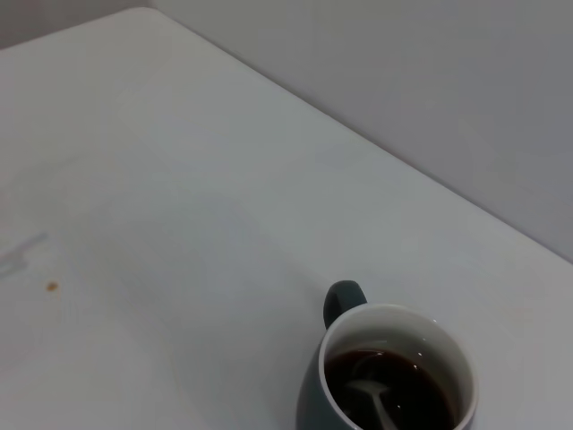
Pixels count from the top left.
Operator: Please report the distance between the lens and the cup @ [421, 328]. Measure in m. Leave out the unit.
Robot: 0.292
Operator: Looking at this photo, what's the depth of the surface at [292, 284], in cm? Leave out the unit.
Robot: 40.8
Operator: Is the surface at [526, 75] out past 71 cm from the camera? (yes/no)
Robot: no
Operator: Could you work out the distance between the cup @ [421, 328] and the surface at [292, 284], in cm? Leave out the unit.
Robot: 13.5
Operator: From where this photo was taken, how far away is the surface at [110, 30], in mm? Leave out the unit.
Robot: 653
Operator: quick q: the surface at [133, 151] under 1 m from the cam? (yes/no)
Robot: yes
